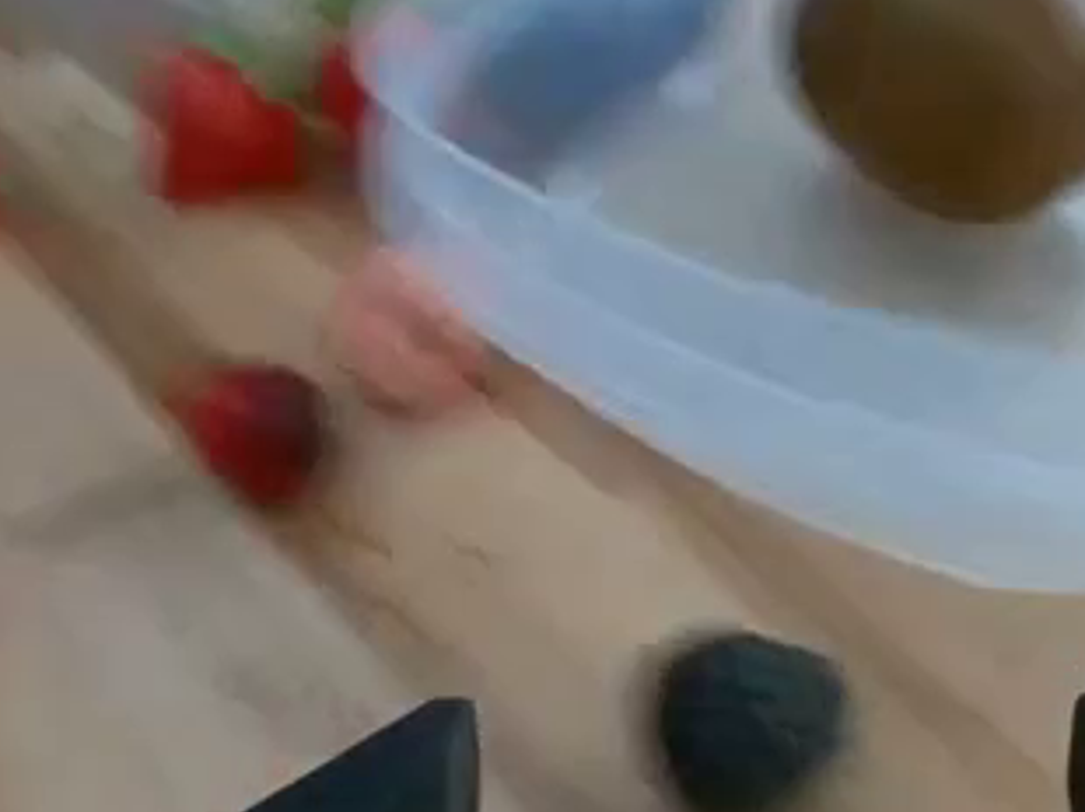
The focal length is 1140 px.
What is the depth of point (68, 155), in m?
0.27
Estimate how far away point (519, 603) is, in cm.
17.2
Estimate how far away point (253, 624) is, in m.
0.17
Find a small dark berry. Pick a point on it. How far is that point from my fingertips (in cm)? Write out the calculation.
Where the fingertips would meet: at (792, 745), depth: about 10.9 cm
Small dark berry: at (750, 722), depth: about 13.8 cm
Ahead = object depth - fingertip depth = 13.8 - 10.9 = 2.9 cm
Right of the fingertips: about -0.2 cm
Down from the fingertips: about 0.2 cm
Total distance = sqrt(ahead^2 + right^2 + down^2) = sqrt(2.9^2 + (-0.2)^2 + 0.2^2) = 2.9 cm
